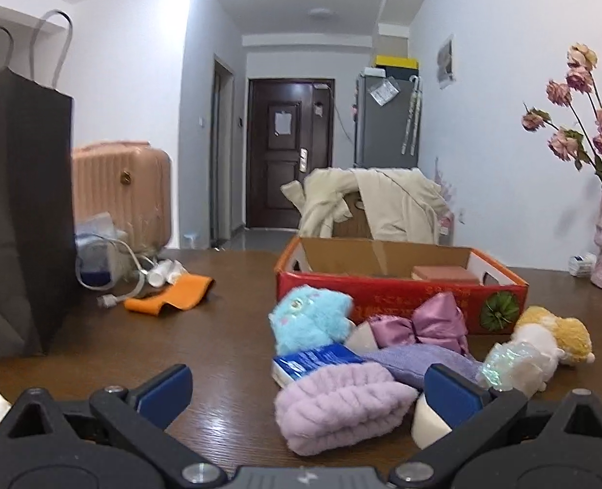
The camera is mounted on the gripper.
Let me check the distance from pixel (447,92) to pixel (243,12). In meters, please. Roughly is fine.
Answer: Around 2.6 m.
Let me check the distance from pixel (48,27) to pixel (209,82). In meters, please. Roughly is fine.
Answer: Around 1.9 m.
Let me check the distance from pixel (112,368) to pixel (451,154). In meters, please. Roughly is fine.
Answer: Around 2.3 m.
In this picture, how far from the camera is pixel (209,82) in meters? Roughly is fine.
Answer: Around 3.3 m.
How far into the scene is pixel (243,12), counting from the camera in meters? Roughly is fine.
Answer: Around 3.5 m.
ok so pixel (447,92) and pixel (112,368), which one is further away from the camera in this shot
Answer: Pixel (447,92).
